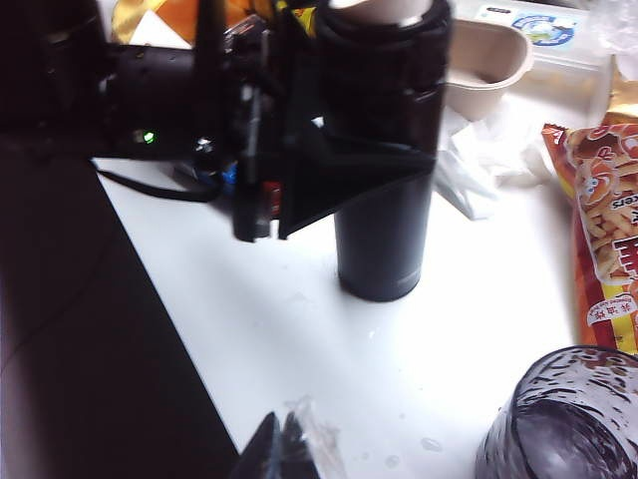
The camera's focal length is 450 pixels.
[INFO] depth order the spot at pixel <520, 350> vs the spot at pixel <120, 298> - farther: spot at pixel <120, 298>
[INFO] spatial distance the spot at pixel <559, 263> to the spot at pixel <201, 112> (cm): 28.3
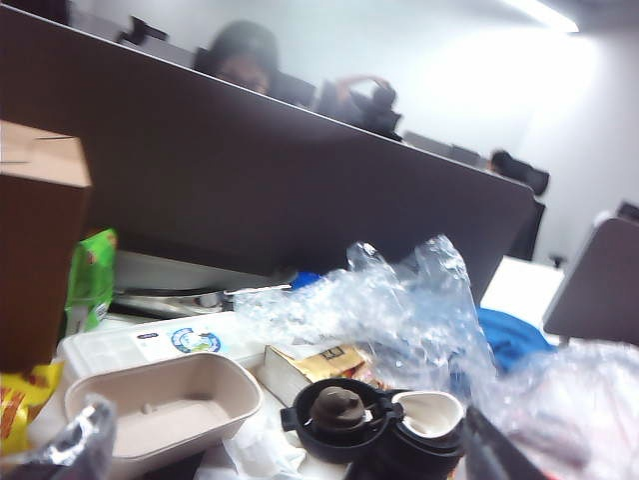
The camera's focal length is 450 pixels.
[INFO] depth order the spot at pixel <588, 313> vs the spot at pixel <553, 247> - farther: spot at pixel <553, 247>
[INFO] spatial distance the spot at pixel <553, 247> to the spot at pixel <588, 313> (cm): 222.0
